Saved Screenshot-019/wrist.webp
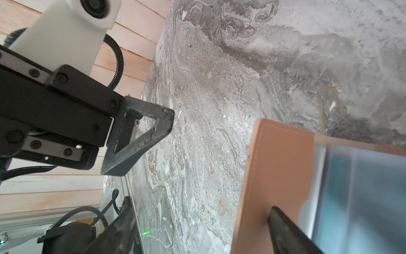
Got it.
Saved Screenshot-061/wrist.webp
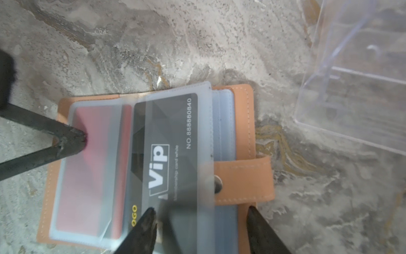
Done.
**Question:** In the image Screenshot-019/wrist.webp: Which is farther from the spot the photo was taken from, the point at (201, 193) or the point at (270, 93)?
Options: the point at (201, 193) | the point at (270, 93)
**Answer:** the point at (201, 193)

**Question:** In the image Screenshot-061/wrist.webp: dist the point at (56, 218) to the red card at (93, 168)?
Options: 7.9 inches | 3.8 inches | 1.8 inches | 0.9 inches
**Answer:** 1.8 inches

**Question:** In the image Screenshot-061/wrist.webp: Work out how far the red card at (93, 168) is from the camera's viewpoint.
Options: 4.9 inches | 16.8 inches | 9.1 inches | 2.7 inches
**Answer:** 4.9 inches

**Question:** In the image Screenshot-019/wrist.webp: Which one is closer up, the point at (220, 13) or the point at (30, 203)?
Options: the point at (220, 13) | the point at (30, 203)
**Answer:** the point at (220, 13)

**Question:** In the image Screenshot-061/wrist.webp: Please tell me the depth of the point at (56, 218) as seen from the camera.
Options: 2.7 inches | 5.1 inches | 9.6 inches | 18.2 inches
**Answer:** 5.1 inches

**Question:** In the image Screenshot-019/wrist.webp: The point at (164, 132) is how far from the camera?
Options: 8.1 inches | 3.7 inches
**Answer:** 3.7 inches

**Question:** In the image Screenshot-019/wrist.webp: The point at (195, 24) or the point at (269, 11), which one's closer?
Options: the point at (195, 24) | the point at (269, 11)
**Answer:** the point at (269, 11)

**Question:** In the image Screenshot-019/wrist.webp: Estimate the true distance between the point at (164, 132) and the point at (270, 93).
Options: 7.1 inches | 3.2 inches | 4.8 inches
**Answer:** 4.8 inches

